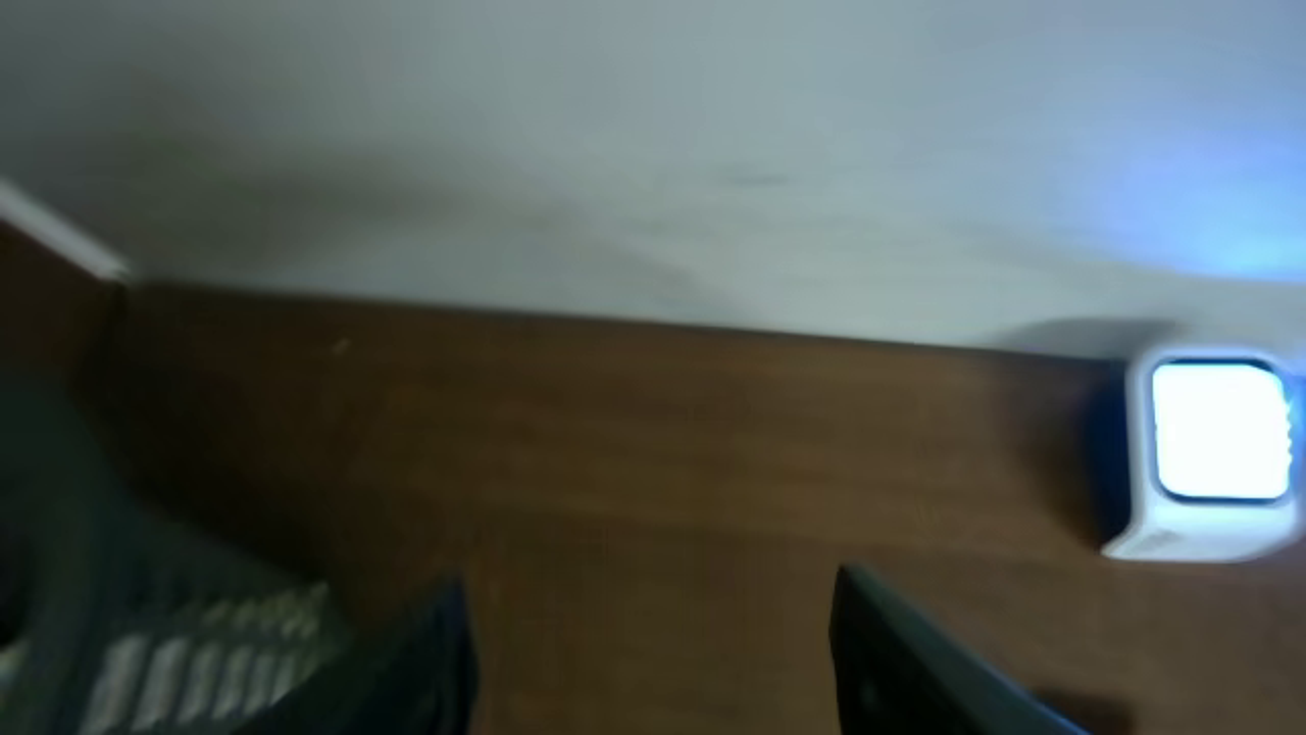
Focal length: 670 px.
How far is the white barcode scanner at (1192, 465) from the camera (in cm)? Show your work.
Actual size ≈ 13.8 cm
Endpoints: (1190, 343), (1195, 560)
Size in the image = √((1195 − 1190)² + (560 − 343)²) = 217 px
Distance = focal length × actual size ÷ size in the image = 670 × 13.8 ÷ 217 = 42.6 cm
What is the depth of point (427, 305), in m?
0.546
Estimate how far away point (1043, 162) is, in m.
0.321
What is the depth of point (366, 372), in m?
0.524
